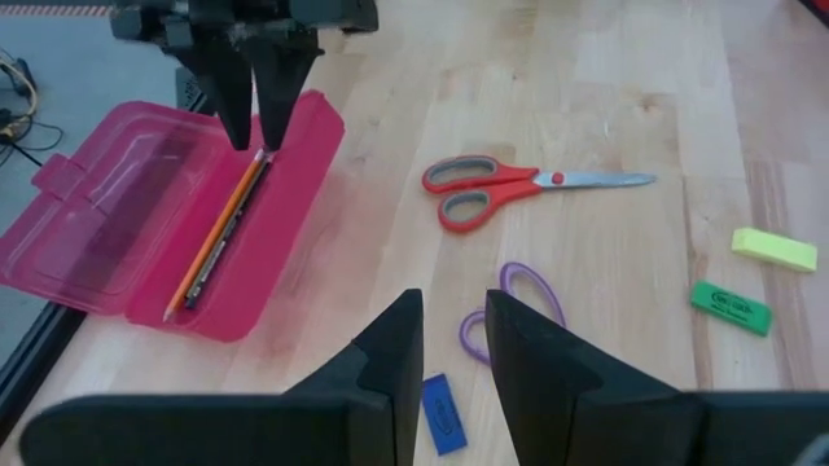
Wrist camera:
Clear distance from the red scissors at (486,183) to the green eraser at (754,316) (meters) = 0.09
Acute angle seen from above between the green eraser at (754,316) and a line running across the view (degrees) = 32
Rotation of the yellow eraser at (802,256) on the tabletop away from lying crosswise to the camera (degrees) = 27
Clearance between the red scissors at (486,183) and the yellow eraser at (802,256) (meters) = 0.07
